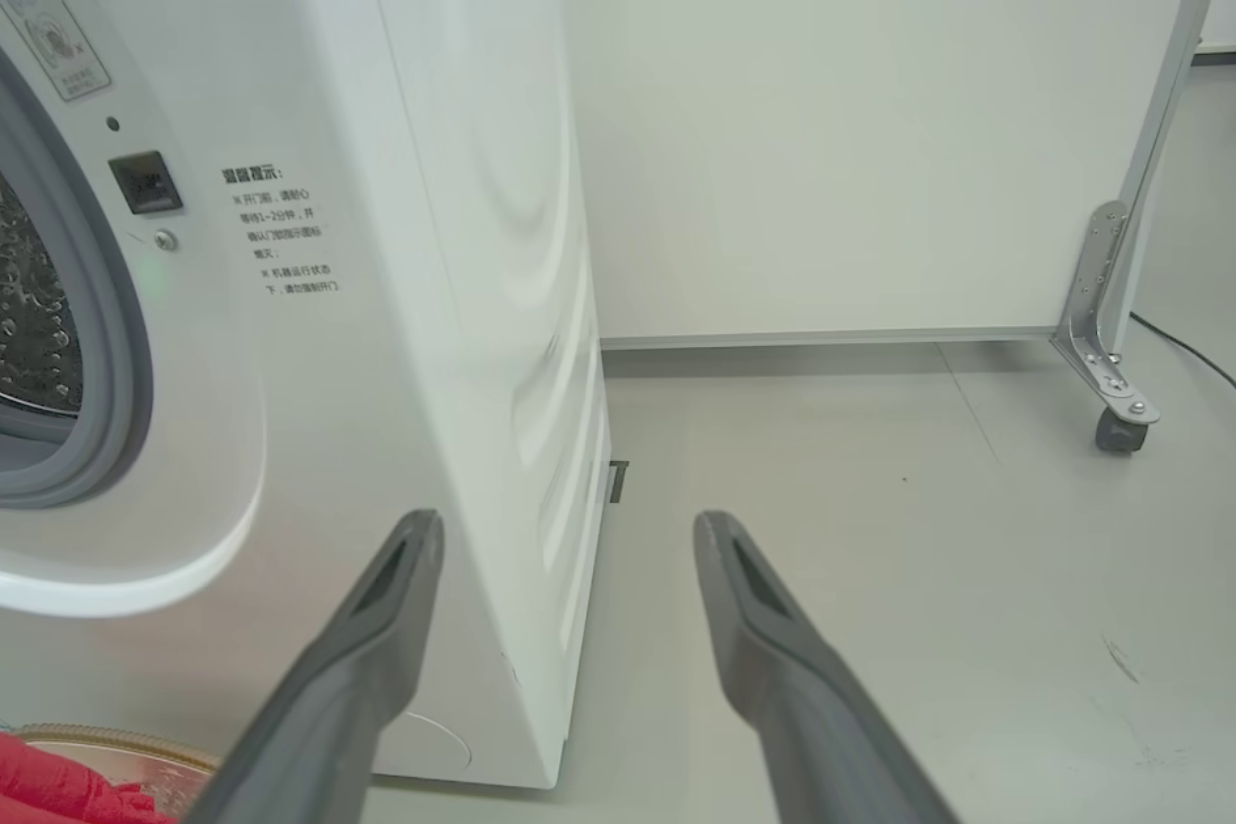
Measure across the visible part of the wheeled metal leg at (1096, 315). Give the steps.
Physical span ≈ 24.4 cm
Endpoints: (1084, 237), (1117, 451)
Span in pixels = √((1117 − 1084)² + (451 − 237)²) = 217 px
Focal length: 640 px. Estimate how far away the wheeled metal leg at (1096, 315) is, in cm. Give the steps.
Distance = focal length × physical span / span in pixels = 640 × 24.4 / 217 = 72.0 cm
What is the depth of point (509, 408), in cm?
35.3
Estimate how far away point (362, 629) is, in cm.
8.0
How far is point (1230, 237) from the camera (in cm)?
104.0
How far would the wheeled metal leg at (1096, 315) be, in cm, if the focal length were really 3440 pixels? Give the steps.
Distance = focal length × physical span / span in pixels = 3440 × 24.4 / 217 = 386.8 cm
